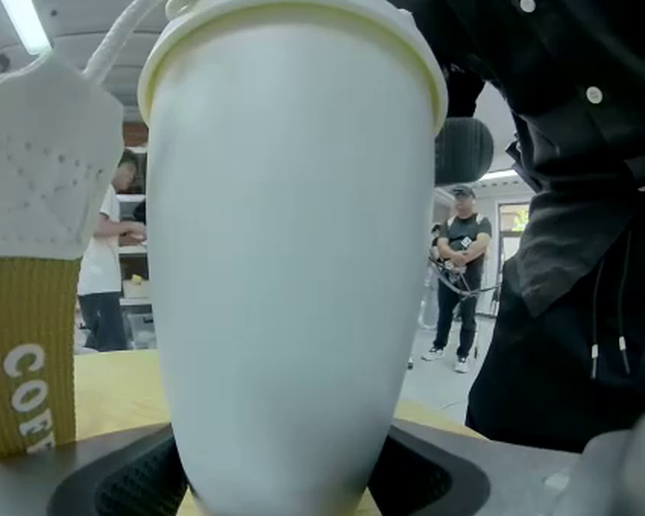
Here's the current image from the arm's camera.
> How far into the scene is the spot at (305, 357), counting from the camera, in centimetres? Leave out the unit.
6.4
> how far away is the spot at (372, 208) from the camera in this shot
Measure in centimetres. Leave out the unit.
6.9
> Depth estimate for the spot at (310, 231), please. Measure in centimetres. Leave out the unit.
6.4
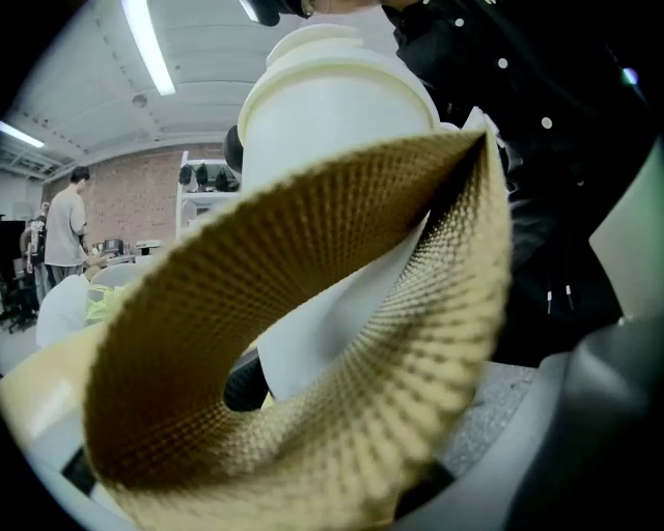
> How far into the scene is the spot at (196, 207), counting from the camera, in centimetres? Leave out the unit.
188.3
> how far away is the spot at (210, 157) from the camera in this shot
Measure in centimetres. Leave out the unit.
188.8
> Depth estimate for the spot at (220, 176), please. Measure in centimetres. Leave out the unit.
149.9
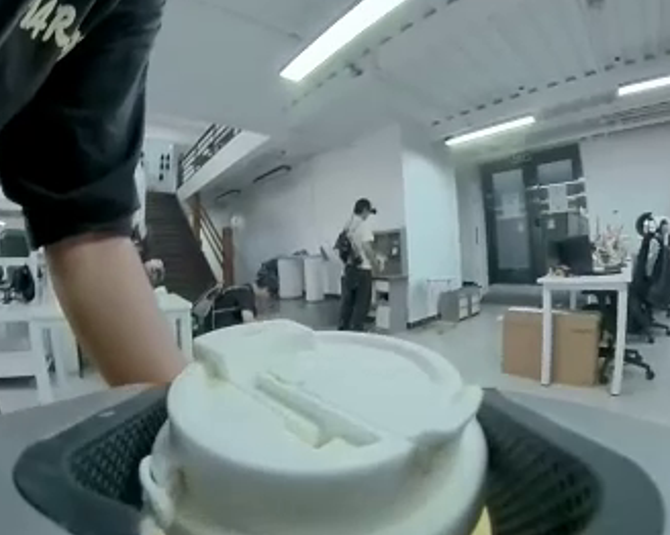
> How far into the scene is the spot at (448, 43), counting from the camera, in centimetres? Leave out the unit.
240.8
> how far away is the spot at (434, 90) from the camera in this shot
Measure in centimetres. Leave out the unit.
332.1
> Depth estimate for the spot at (407, 307), please. Measure in centimetres. Leave out the unit.
406.8
